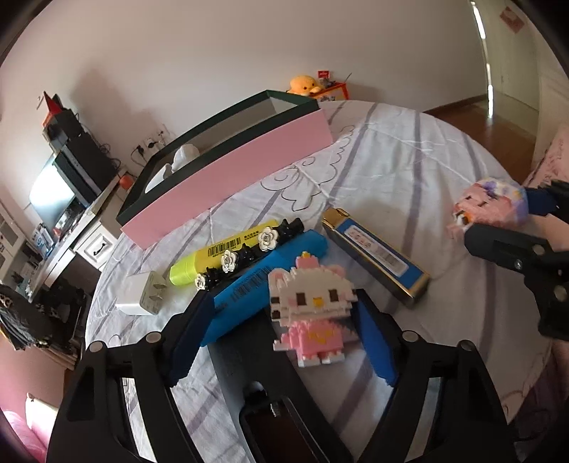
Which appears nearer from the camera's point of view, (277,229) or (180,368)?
(180,368)

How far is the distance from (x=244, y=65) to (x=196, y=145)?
991 mm

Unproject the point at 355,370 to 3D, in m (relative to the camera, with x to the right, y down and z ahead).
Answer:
(0.037, 0.066, 0.087)

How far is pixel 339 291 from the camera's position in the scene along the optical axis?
0.099 m

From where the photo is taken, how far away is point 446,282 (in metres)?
0.092

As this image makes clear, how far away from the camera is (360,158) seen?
195mm

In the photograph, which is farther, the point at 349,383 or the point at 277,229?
the point at 277,229

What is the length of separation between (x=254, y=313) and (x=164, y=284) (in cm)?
10.9

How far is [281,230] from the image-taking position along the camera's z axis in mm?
143

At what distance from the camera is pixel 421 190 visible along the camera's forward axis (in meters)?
0.139

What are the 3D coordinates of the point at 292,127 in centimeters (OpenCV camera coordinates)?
(1.4, -11.5, 21.5)

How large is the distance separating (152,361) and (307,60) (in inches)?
59.55

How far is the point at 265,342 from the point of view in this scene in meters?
0.108

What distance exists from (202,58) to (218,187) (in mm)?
1207

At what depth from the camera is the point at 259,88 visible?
110.1 centimetres

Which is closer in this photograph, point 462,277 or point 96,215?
point 462,277

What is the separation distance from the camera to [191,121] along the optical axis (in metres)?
1.112
